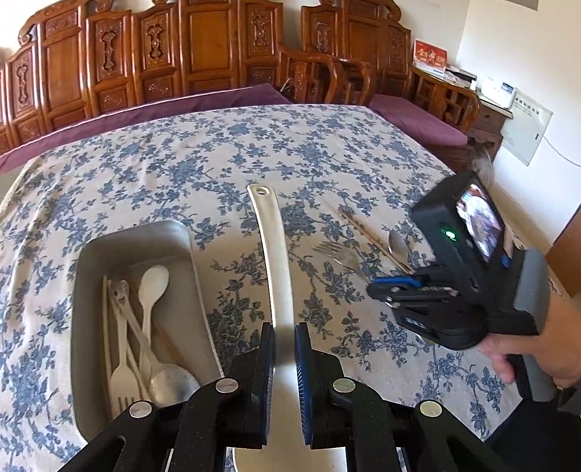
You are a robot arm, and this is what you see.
Comparing how far pixel (231,427) and pixel (408,350) are from the camera, the farther is pixel (408,350).
The distance from pixel (150,63) to pixel (465,68) is 203.2cm.
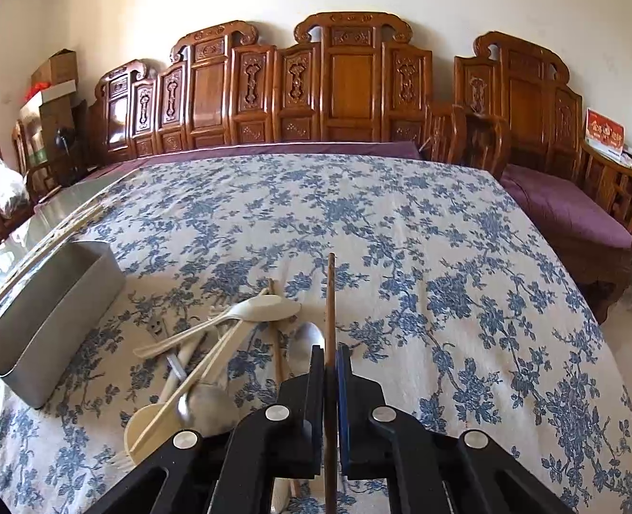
Comparing how far pixel (306,246) and pixel (480,362) are from the camera, the farther is pixel (306,246).
The distance from pixel (411,154) to pixel (146,93) is 149.7cm.
